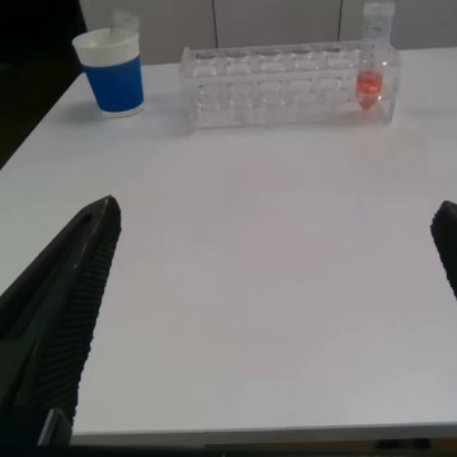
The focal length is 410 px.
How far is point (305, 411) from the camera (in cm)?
22.2
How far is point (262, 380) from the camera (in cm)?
23.9
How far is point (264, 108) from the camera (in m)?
0.468
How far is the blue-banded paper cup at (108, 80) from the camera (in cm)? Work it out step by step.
Real size ≈ 10.6 cm
Edges: (104, 30), (112, 116)
Size in pixels = sqrt((112 - 104)^2 + (116 - 30)^2) = 86 px
Distance from the camera = focal length * real size / size in pixels = 410 * 10.6 / 86 = 50.5 cm
